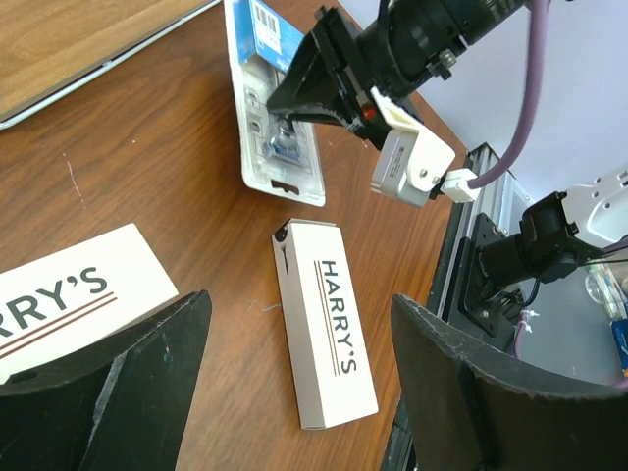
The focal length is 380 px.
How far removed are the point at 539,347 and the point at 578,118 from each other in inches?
15.38

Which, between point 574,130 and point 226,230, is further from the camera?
point 574,130

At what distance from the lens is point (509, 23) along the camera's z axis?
1.915ft

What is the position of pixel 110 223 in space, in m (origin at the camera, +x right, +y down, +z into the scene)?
(-0.152, -0.011, 0.274)

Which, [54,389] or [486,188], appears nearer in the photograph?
[54,389]

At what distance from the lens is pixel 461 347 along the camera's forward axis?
3.60 inches

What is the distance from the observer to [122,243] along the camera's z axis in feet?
0.791

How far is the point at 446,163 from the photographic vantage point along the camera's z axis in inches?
9.51

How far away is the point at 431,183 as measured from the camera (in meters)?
0.238

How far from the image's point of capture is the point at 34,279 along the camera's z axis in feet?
0.675

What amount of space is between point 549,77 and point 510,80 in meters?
0.056

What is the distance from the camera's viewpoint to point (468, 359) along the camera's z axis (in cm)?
8.4

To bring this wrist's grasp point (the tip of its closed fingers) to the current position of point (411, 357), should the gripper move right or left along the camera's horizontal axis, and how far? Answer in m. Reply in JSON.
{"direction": "right", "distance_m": 0.036}

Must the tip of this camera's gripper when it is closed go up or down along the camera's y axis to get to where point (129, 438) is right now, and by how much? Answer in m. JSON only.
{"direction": "down", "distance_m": 0.020}

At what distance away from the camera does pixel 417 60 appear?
0.253 meters

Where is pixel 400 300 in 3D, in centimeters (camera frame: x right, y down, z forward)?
(2.8, 2.2, 13.4)

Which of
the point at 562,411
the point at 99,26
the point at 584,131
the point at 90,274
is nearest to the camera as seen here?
the point at 562,411

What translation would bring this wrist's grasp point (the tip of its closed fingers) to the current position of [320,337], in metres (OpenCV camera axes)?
(0.008, 0.054, 0.155)

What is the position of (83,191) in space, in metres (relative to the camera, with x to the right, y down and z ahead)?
(-0.169, -0.033, 0.271)

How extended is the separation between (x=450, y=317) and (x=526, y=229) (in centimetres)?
14.4

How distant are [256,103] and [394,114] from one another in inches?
5.66

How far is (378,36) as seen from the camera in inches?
9.99

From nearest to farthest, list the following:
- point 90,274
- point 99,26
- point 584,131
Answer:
point 90,274
point 99,26
point 584,131

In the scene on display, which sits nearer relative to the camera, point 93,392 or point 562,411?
point 562,411

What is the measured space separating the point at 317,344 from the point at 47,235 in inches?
7.98

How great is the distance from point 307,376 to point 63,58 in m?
0.306

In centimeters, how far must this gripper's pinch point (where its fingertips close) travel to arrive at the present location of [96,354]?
7.6
